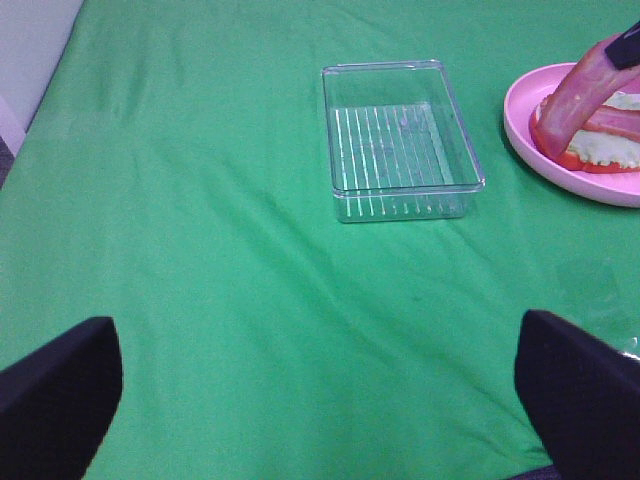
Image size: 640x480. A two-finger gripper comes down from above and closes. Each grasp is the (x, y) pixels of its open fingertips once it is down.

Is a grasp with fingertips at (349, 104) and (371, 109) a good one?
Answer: No

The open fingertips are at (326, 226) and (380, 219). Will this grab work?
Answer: No

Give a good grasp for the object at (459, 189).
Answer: [[420, 116], [470, 115]]

